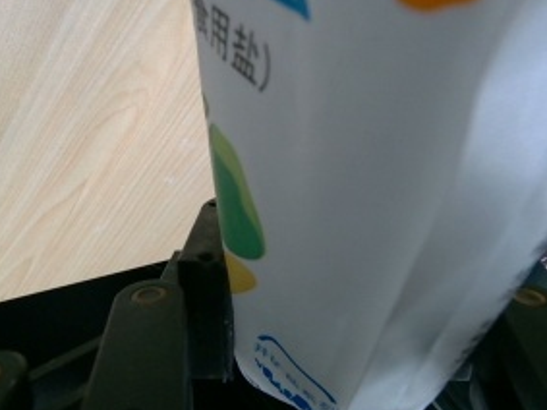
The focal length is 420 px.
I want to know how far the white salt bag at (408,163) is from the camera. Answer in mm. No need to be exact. 47
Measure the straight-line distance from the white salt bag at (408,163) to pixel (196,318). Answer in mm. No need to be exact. 54
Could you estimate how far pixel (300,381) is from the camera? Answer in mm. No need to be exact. 77
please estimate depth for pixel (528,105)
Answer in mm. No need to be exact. 41
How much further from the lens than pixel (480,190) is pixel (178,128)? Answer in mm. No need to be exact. 296
